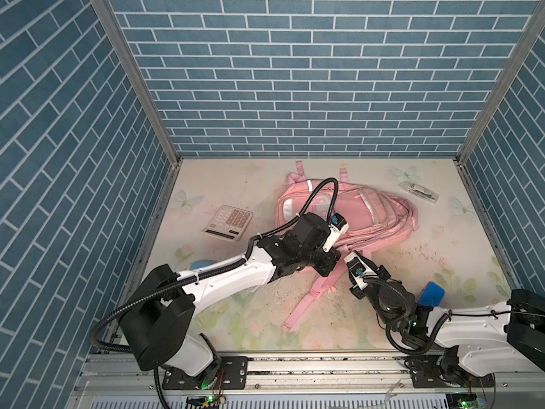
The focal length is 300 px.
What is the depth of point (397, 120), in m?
1.135
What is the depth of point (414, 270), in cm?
93.3
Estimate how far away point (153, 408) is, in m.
0.708
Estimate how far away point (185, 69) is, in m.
0.975
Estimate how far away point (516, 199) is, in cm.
96.3
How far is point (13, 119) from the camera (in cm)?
57.2
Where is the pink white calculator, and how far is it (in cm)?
(228, 222), 101.1 cm
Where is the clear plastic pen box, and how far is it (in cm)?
(423, 192), 111.4 cm
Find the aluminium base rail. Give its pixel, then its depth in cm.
(267, 377), 75.8 cm
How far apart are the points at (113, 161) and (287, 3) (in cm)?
66.7
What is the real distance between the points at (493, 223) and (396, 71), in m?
0.645
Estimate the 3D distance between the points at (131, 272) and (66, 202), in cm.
35.7
